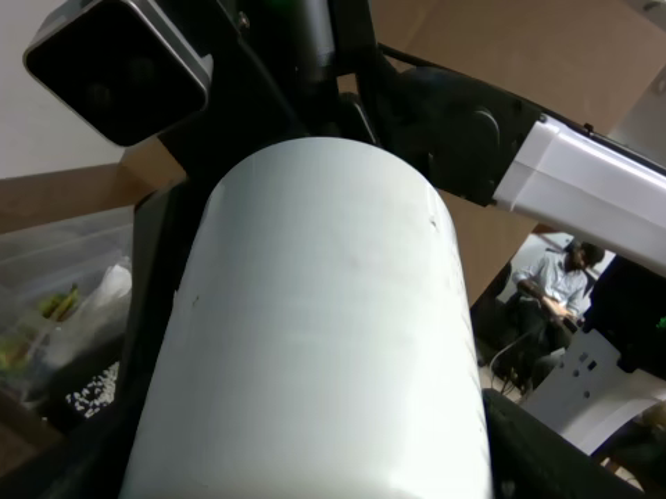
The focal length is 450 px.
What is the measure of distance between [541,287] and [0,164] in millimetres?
3016

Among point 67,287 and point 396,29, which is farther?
point 396,29

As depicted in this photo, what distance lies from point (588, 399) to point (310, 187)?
0.352 meters

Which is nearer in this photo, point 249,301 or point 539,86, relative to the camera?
point 249,301

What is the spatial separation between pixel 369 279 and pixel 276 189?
2.9 centimetres

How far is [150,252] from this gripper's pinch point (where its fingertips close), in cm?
8.0

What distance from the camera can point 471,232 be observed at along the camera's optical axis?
932 mm

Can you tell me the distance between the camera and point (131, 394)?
0.274ft

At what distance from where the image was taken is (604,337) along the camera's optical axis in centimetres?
35.9

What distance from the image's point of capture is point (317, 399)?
0.214 ft

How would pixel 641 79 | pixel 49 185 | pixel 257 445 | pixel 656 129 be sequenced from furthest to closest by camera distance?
pixel 656 129, pixel 641 79, pixel 49 185, pixel 257 445

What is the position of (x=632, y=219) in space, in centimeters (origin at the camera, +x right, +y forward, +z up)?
(18.1, 27.6, 1.8)

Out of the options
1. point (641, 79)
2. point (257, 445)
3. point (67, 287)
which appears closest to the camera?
point (257, 445)

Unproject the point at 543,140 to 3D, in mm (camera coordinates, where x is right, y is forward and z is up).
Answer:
(113, 244, 58)

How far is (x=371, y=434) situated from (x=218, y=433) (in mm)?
21

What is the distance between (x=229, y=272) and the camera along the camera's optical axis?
8.3cm

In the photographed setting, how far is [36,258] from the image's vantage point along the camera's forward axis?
0.508 m

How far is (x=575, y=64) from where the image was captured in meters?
0.823

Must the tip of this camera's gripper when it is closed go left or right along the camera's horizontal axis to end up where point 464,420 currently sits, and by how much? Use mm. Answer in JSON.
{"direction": "right", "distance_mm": 25}

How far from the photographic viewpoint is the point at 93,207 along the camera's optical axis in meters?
0.783

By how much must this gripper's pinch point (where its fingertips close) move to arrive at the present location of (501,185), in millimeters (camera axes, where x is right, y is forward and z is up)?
(96, 154, 69)

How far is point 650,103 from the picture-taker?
298.3 cm

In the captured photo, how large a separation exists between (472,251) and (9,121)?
0.845 metres

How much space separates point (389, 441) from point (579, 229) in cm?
25.5

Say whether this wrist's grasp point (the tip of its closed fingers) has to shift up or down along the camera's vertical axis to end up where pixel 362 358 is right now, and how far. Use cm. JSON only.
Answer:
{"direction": "up", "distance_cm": 1.7}

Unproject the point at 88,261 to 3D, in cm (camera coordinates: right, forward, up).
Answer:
(-33.8, 61.0, -1.7)
